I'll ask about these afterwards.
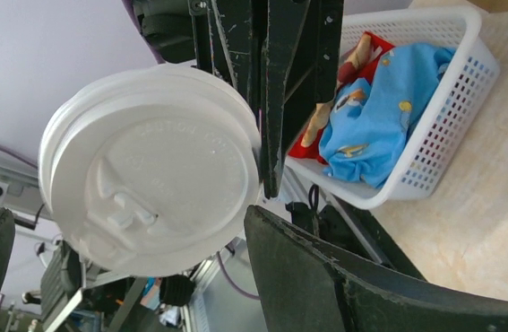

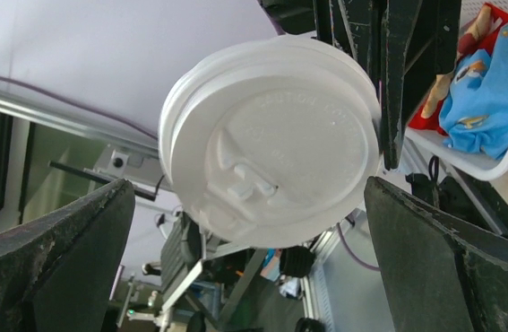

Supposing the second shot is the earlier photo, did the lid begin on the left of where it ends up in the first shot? no
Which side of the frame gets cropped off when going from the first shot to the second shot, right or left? right
